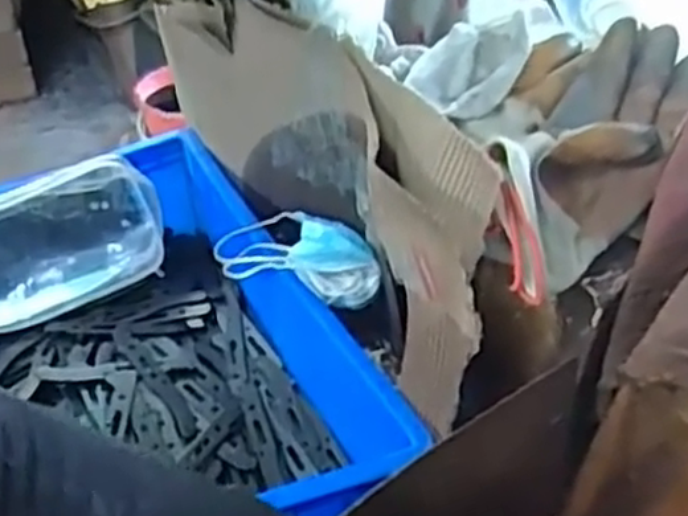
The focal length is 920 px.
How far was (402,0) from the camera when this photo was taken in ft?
2.219

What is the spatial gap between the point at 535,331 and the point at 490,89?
0.536 ft

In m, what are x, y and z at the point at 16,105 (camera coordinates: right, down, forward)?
(-0.800, -0.374, 2.208)

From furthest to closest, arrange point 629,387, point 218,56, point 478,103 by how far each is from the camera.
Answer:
point 218,56
point 478,103
point 629,387

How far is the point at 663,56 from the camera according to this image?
0.585m

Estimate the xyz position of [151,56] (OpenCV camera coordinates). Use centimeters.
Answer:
(-44.0, -46.1, 208.0)

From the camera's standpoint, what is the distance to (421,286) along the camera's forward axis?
22.73 inches

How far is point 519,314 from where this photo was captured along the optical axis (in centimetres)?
61.8

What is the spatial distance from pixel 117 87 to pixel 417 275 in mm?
1851

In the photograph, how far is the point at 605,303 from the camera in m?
0.541

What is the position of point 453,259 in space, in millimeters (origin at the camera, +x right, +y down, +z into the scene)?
(61, 1, 521)

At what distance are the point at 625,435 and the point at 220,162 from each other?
0.446 metres

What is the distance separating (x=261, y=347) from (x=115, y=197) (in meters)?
0.186

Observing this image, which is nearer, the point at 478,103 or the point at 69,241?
the point at 478,103

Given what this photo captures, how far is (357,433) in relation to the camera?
2.184 feet

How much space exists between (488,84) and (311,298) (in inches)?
8.00

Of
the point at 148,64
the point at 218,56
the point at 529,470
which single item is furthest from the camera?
the point at 148,64

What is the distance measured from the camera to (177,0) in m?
0.671

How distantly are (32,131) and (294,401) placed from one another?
169.3cm

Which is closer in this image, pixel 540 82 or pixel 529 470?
pixel 529 470

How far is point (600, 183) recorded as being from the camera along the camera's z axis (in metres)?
0.550

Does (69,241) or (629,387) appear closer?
(629,387)

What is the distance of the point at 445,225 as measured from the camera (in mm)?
501
